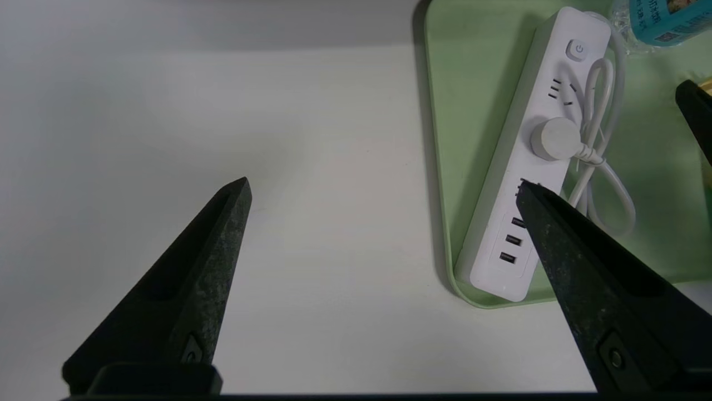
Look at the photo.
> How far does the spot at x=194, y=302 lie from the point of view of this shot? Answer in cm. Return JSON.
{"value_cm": 7.6}
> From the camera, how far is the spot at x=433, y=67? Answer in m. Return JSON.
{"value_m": 0.304}
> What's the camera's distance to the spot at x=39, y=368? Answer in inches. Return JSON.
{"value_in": 10.2}
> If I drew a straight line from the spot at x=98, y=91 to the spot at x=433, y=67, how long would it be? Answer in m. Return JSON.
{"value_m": 0.270}
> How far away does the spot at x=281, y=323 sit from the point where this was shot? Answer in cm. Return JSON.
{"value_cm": 28.0}
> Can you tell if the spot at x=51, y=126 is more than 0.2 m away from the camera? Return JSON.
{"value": true}
